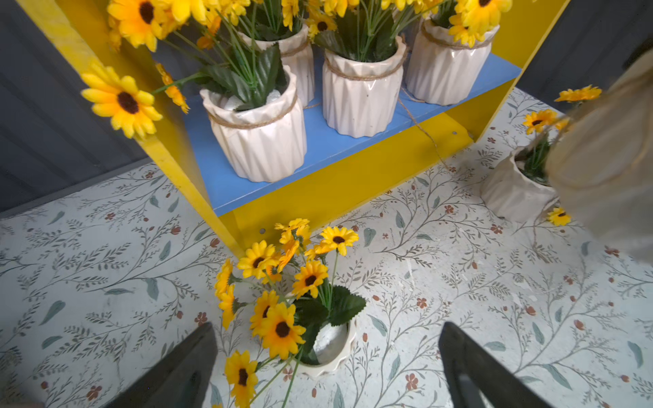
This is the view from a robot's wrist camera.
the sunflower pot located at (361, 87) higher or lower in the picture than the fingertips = Higher
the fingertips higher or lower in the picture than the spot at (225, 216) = Lower
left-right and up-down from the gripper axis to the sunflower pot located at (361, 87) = Right by 3.6 centimetres, up by 8.2 centimetres
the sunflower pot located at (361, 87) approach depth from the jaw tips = 19.4 centimetres
